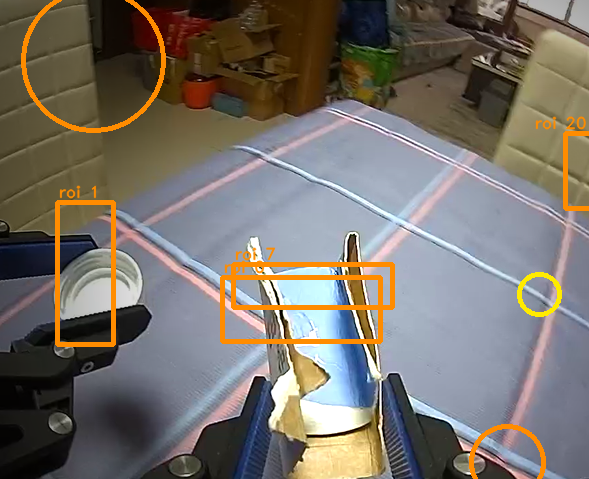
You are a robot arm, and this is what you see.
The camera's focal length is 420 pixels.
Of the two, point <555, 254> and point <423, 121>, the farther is point <423, 121>.
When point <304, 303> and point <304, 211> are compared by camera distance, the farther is point <304, 211>.
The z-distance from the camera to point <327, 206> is 38 centimetres.
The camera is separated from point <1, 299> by 25 centimetres.
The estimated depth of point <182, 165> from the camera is 189 centimetres.
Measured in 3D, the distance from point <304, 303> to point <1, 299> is 25 centimetres.
